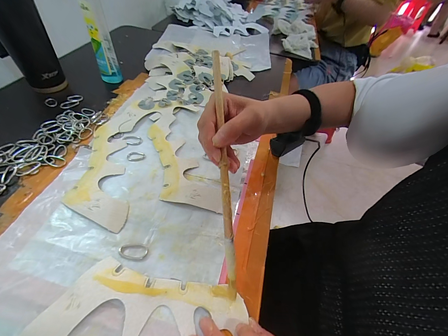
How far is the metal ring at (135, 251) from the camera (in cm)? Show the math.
Opposite edges: (118, 252), (148, 252)
Real size parallel to the image plane ≈ 3.7 cm
Size in pixels = 148 - 118 = 30 px
Focal length ≈ 220 px
Distance from the camera = focal length · real size / size in pixels = 220 · 3.7 / 30 = 27.1 cm
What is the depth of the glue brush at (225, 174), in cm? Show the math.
Opposite edges: (216, 50), (233, 299)
Real size parallel to the image plane ≈ 27.6 cm
Size in pixels = √((233 - 216)² + (299 - 50)²) = 250 px
Distance from the camera = focal length · real size / size in pixels = 220 · 27.6 / 250 = 24.3 cm
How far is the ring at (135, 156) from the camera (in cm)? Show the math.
Opposite edges: (126, 156), (145, 156)
Real size parallel to the image plane ≈ 3.2 cm
Size in pixels = 145 - 126 = 19 px
Distance from the camera = focal length · real size / size in pixels = 220 · 3.2 / 19 = 37.1 cm
